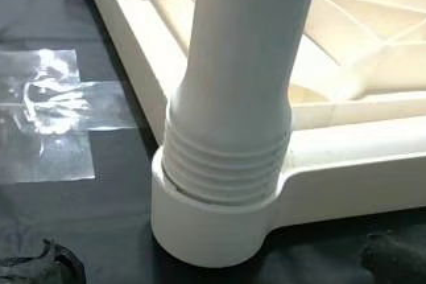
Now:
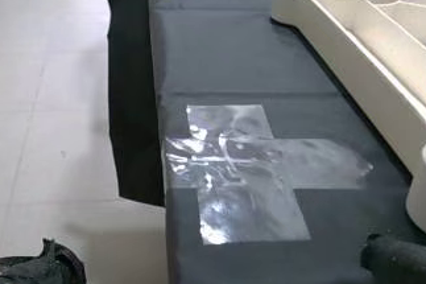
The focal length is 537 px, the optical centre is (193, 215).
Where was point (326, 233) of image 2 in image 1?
[111, 170]
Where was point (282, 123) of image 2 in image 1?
[93, 67]
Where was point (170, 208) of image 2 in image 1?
out of view
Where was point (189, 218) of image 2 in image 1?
out of view
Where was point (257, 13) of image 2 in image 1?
out of view
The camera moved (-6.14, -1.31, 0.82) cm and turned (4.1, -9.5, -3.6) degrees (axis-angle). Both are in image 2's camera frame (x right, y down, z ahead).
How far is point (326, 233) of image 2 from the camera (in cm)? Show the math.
Same point in image 1: (111, 170)
Lens distortion: small
Corrected for the turn = (111, 170) rotated by (-4.1, 9.5, 3.6) degrees = (203, 207)
Parallax in x = 203 - 326 = -123 px
Pixels from centre = 203 - 193 = 10 px
Depth = (focal length * move right - pixels from centre * move ahead) / parallax = (537 * (-6.14) - 10 * 0.82) / (-123) = (-3297.18 - 8.2) / (-123) = -3305.38 / (-123) = 26.9 cm
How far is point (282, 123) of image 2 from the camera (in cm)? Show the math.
Same point in image 1: (93, 67)
Lens distortion: small
Corrected for the turn = (93, 67) rotated by (-4.1, 9.5, 3.6) degrees = (192, 107)
Parallax in x = 192 - 282 = -90 px
Pixels from centre = 192 - 193 = -1 px
Depth = (focal length * move right - pixels from centre * move ahead) / parallax = (537 * (-6.14) - (-1) * 0.82) / (-90) = (-3297.18 - (-0.82)) / (-90) = -3296.36 / (-90) = 36.6 cm
